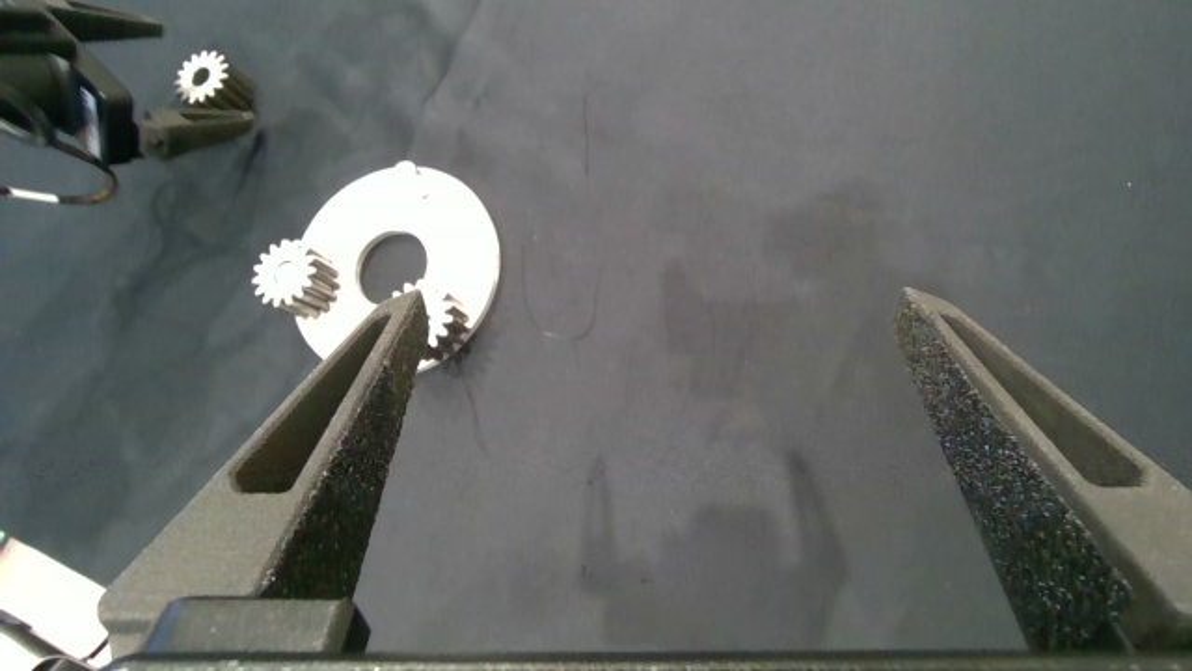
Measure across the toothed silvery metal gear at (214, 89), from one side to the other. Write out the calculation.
True size: about 4.2 cm
Edges: (213, 109), (217, 53)
Apparent size = sqrt((217 - 213)^2 + (109 - 53)^2) = 56 px
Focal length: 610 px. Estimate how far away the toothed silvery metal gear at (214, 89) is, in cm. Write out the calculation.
Depth = focal length * true size / apparent size = 610 * 4.2 / 56 = 45.8 cm
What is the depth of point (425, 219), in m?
0.383
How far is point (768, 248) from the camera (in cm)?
34.5
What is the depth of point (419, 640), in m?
0.328
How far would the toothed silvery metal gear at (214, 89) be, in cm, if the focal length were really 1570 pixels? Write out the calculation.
Depth = focal length * true size / apparent size = 1570 * 4.2 / 56 = 117.8 cm
